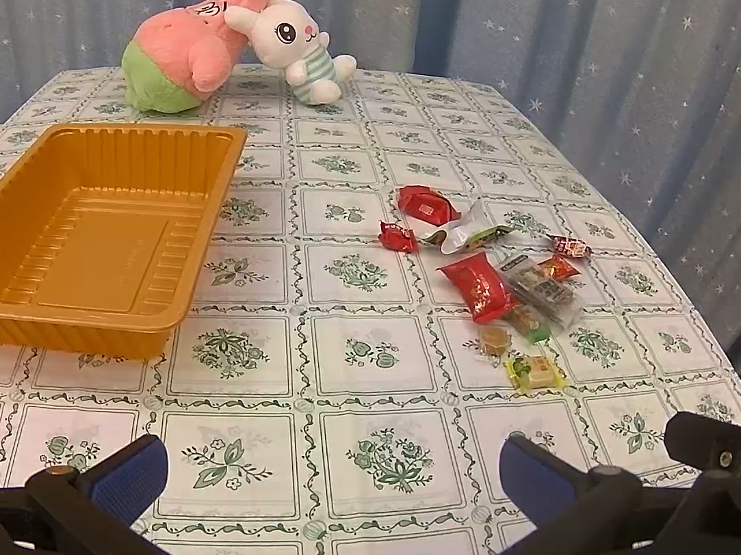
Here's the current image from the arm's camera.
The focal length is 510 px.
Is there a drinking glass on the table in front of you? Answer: No, there isn't
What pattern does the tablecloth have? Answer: It has a grid of squares with green leafy floral designs inside them.
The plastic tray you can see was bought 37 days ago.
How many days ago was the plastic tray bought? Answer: 37 days ago
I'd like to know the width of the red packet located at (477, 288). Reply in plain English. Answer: The real width of the red packet located at (477, 288) is roughly 1.4 inches.
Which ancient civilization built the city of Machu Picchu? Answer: The Inca
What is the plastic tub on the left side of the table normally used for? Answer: Holding or carrying items
